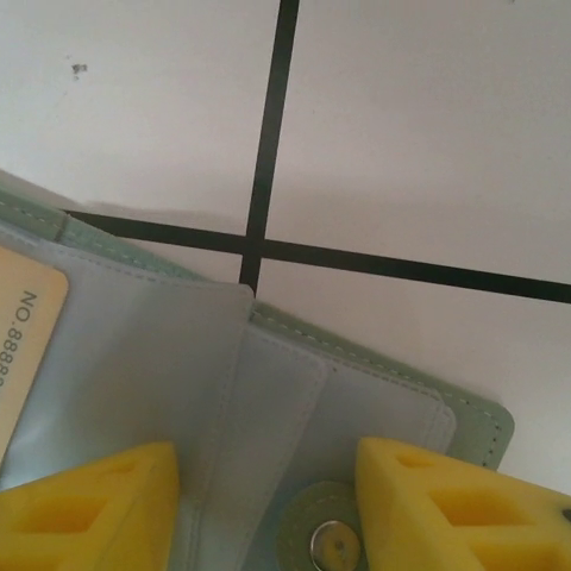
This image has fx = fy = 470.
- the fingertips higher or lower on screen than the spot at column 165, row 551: higher
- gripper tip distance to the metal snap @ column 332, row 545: 2.0 centimeters
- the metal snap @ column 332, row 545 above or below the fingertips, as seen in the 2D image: below
